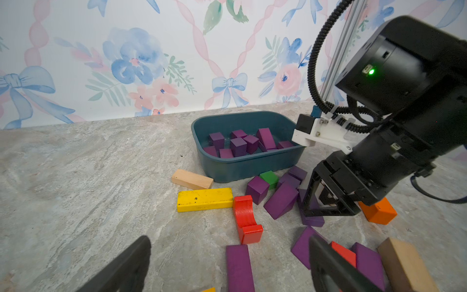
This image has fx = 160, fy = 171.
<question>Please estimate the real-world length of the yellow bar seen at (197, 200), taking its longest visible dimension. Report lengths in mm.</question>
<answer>About 88mm.</answer>
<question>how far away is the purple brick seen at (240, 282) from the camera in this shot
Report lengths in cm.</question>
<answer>18.3cm or so.</answer>
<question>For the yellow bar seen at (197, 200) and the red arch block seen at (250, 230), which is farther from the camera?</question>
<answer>The yellow bar, I'd say.</answer>
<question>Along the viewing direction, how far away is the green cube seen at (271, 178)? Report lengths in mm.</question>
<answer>I'd estimate 312mm.</answer>
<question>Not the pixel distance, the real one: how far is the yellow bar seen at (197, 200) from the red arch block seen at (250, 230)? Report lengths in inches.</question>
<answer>It comes to 3.8in.</answer>
